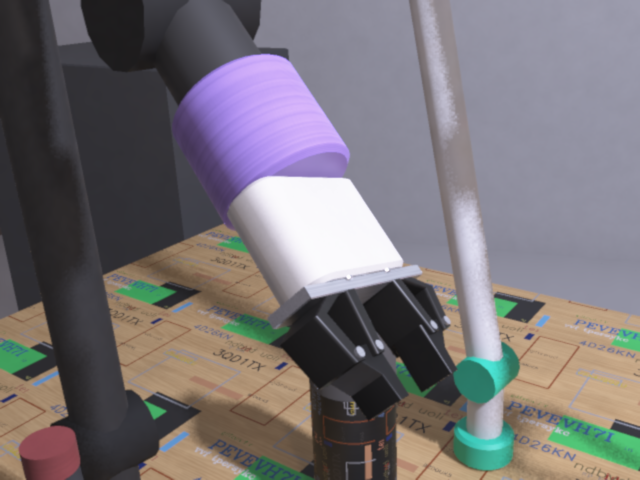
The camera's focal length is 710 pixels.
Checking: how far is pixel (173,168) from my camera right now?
Estimated at 166.1 cm.

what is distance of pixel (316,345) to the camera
27.8 cm, roughly.

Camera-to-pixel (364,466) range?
70.1 cm, roughly.

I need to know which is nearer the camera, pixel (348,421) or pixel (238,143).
That would be pixel (238,143).

